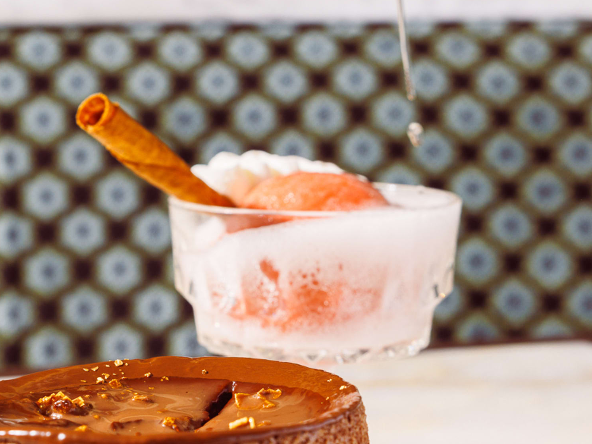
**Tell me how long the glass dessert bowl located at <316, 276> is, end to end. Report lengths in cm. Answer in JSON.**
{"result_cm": 8.9}

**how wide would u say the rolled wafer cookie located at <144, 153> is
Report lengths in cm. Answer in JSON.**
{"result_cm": 1.3}

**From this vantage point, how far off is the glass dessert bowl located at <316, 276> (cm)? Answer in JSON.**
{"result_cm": 65.7}

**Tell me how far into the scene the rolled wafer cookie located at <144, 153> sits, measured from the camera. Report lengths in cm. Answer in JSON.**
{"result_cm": 65.4}

